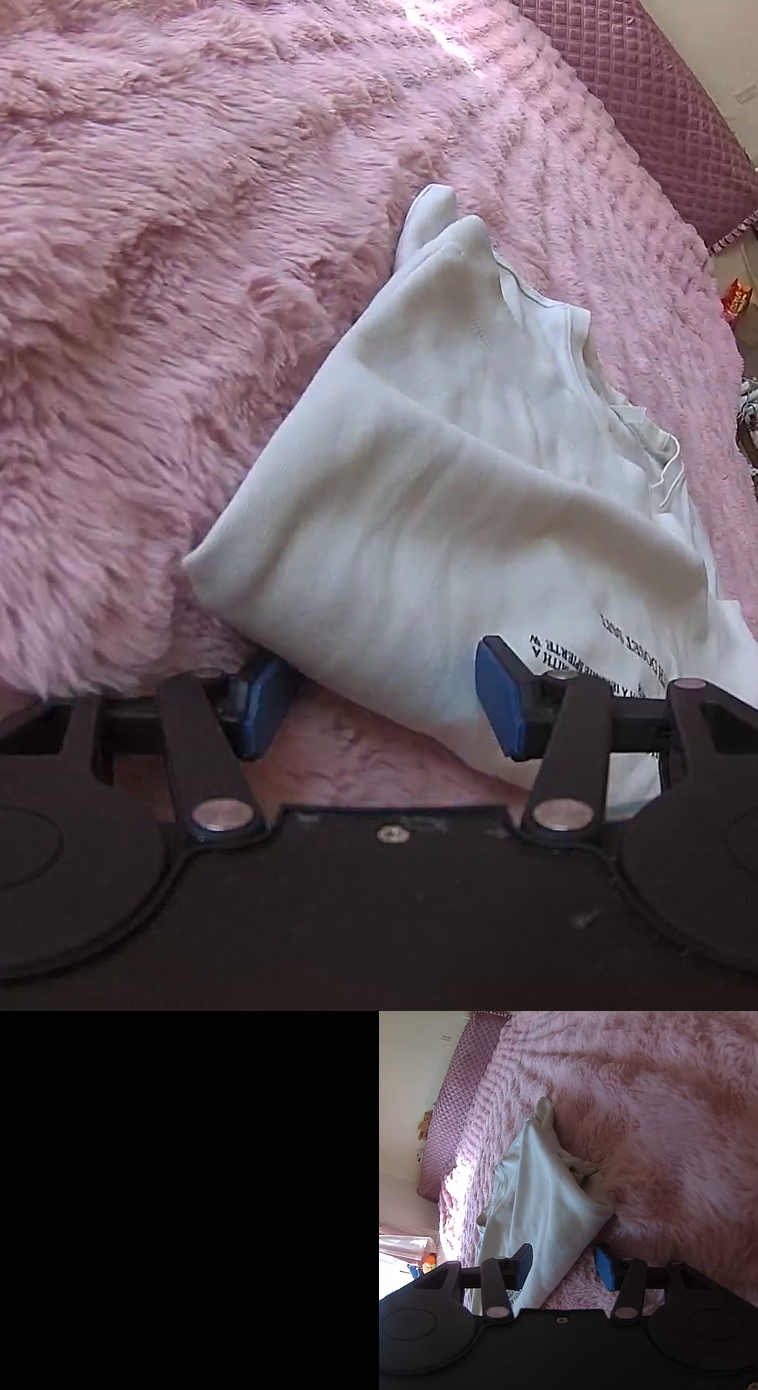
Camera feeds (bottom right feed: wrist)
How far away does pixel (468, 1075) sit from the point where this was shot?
57.9 in
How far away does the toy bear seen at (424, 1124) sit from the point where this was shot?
68.9 in
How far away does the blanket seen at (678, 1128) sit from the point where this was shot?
4.0 in
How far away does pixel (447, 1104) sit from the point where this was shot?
62.5 in
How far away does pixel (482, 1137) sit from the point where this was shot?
46.4 in
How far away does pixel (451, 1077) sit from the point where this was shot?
57.3 in
